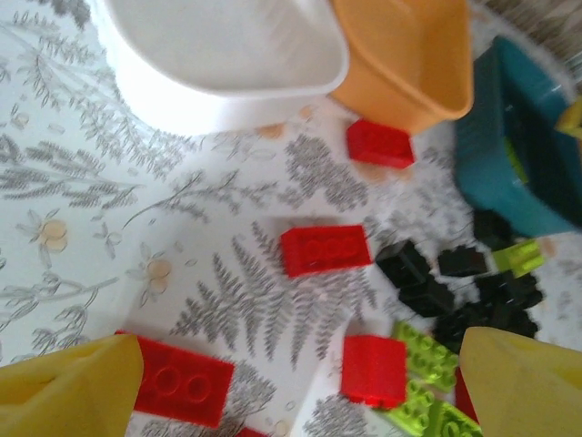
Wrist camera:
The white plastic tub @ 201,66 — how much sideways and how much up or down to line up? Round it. Approximately 7 centimeters left and 6 centimeters up.
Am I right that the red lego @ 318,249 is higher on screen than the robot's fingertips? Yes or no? Yes.
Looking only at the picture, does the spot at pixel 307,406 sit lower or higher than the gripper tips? The spot at pixel 307,406 is lower in the picture.
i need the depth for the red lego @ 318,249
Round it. The red lego @ 318,249 sits about 25 centimeters away.
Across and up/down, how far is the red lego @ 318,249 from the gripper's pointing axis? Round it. Aligning the claw with the red lego @ 318,249 in the gripper frame takes 1 centimeter right and 5 centimeters down.
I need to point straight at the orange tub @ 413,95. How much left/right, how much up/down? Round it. 10 centimeters right and 4 centimeters up, then it's aligned.
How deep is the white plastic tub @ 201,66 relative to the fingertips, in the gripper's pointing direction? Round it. Something like 22 centimeters.
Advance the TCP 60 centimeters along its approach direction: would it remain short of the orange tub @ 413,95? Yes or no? no
